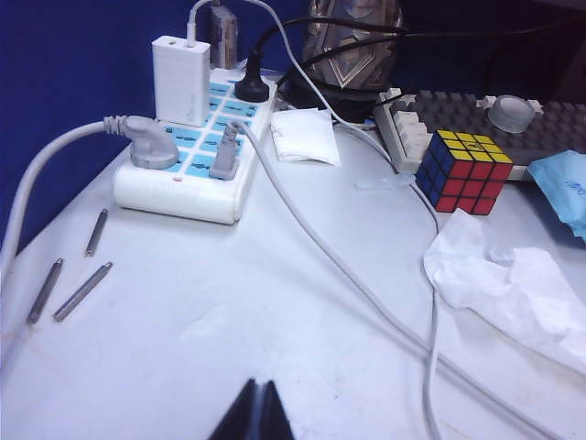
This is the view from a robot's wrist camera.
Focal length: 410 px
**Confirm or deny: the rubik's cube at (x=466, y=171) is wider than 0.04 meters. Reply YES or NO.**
YES.

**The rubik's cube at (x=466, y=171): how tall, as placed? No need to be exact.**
Its top is 0.06 meters up.

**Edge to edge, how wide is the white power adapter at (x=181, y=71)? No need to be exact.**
It's about 0.05 meters across.

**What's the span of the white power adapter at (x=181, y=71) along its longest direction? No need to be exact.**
About 0.07 meters, I think.

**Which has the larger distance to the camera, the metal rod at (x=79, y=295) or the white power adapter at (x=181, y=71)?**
Probably the white power adapter.

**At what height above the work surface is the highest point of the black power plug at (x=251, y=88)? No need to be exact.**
It reaches 0.08 meters.

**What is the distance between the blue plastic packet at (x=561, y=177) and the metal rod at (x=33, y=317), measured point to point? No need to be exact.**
Estimated: 0.46 meters.

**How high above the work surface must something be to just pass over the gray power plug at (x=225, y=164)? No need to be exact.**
Its top is 0.07 meters up.

